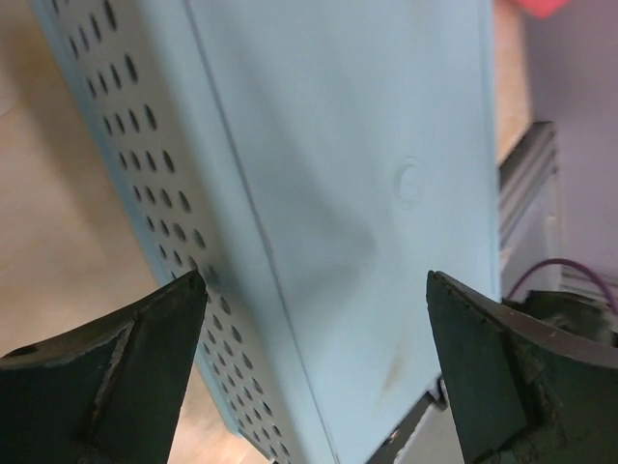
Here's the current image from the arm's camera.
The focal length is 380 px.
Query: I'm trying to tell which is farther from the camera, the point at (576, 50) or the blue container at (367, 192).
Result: point at (576, 50)
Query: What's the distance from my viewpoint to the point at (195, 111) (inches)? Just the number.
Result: 4.2
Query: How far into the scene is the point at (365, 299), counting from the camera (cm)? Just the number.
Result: 16.9
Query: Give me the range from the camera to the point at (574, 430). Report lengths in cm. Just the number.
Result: 6.5
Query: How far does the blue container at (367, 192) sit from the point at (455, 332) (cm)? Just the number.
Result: 6.7
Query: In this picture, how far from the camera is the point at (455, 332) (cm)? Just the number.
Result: 11.7
